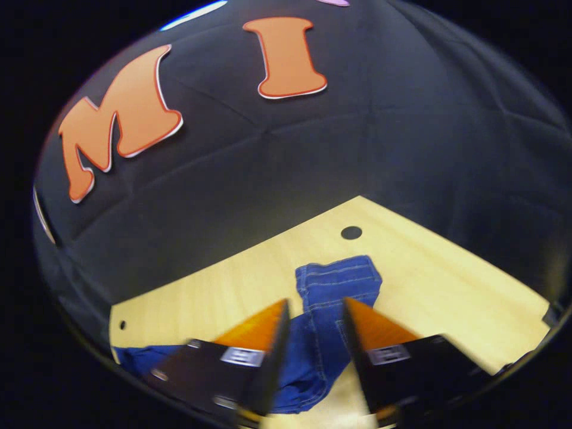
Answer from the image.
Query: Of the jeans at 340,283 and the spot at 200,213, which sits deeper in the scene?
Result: spot at 200,213
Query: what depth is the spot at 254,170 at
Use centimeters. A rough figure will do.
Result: 45
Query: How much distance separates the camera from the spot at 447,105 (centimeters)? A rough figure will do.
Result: 41
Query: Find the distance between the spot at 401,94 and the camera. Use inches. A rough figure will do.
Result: 17
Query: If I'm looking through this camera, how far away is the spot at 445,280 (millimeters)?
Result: 240
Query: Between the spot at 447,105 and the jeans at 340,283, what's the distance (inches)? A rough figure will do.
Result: 33
